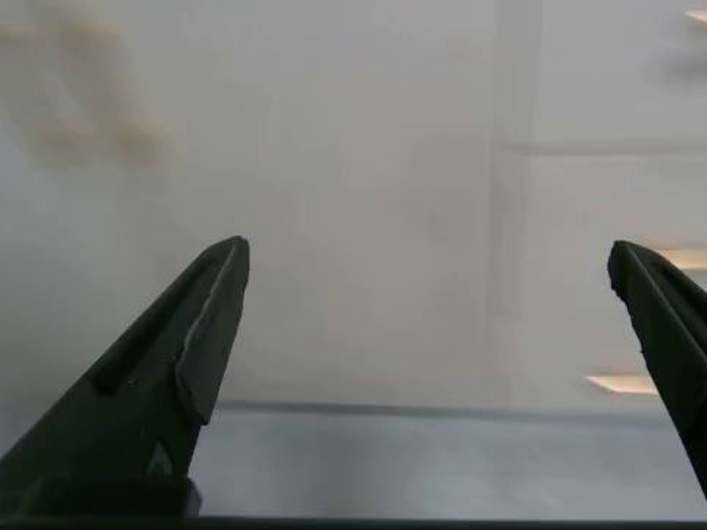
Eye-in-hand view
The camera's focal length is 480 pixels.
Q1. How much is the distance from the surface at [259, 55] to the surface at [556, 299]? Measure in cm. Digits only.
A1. 43.7

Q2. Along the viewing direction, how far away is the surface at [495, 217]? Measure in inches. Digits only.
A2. 20.3

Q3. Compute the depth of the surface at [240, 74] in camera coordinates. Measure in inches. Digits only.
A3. 17.5

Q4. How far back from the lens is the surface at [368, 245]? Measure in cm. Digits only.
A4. 57.0

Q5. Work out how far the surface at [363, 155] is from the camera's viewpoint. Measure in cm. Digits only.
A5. 48.6

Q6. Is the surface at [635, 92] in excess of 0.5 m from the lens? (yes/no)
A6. no

